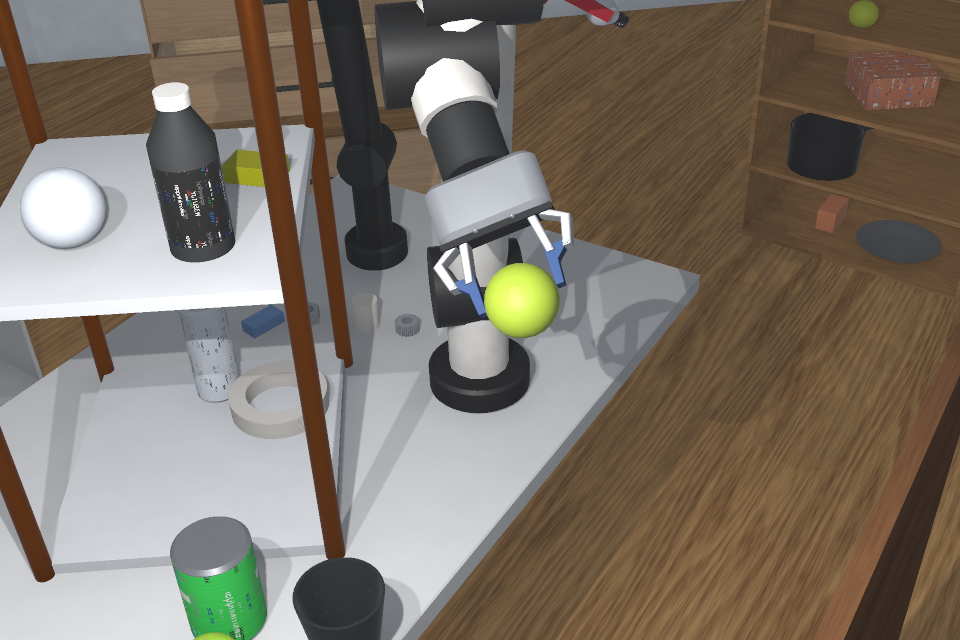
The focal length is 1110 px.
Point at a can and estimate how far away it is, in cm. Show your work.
Position in the image: (219, 578)
Opposite edges: (179, 589), (258, 571)
Size in the image = √((258 − 179)² + (589 − 571)²) = 81 px
Physical size ≈ 7.2 cm
Distance from the camera = focal length × physical size / size in the image = 1110 × 7.2 / 81 = 98.7 cm
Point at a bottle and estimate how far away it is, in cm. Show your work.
Position in the image: (188, 178)
Opposite edges: (169, 83), (204, 261)
Size in the image = √((204 − 169)² + (261 − 83)²) = 181 px
Physical size ≈ 15.9 cm
Distance from the camera = focal length × physical size / size in the image = 1110 × 15.9 / 181 = 97.5 cm
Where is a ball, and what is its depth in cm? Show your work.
Position in the image: (62, 207)
Opposite edges: (44, 243), (80, 172)
Size in the image = √((80 − 44)² + (243 − 172)²) = 80 px
Physical size ≈ 7.1 cm
Distance from the camera = focal length × physical size / size in the image = 1110 × 7.1 / 80 = 98.5 cm
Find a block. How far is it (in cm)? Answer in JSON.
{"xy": [262, 321], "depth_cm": 146.1}
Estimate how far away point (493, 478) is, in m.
1.24
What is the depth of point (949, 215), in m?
2.45
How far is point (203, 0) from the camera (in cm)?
221.2
